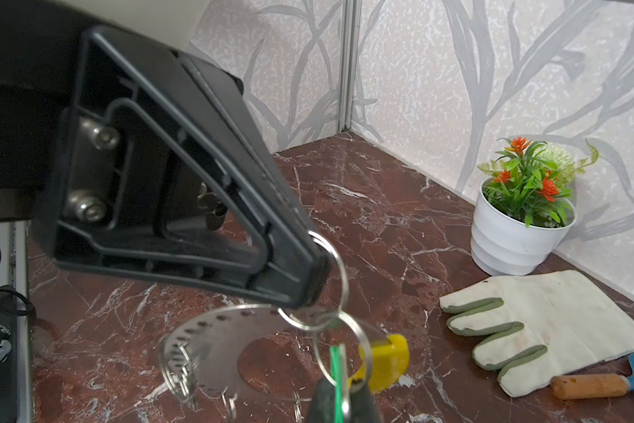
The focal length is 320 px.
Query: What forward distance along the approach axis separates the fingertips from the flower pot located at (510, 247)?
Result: roughly 0.322 metres
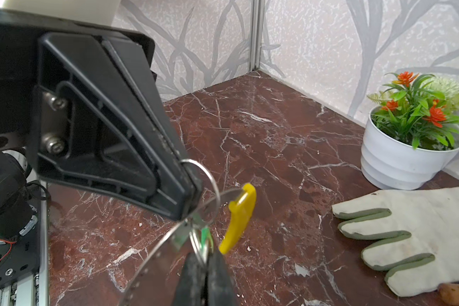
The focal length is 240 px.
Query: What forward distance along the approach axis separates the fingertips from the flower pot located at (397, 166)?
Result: roughly 0.261 metres
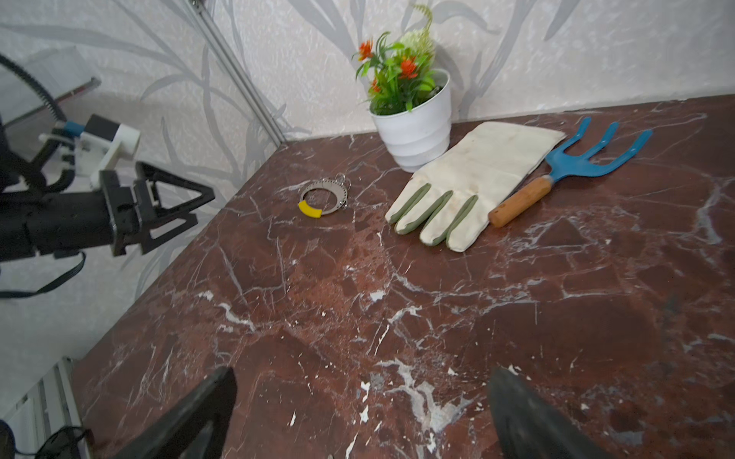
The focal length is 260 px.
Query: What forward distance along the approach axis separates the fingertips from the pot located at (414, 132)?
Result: roughly 0.349 metres
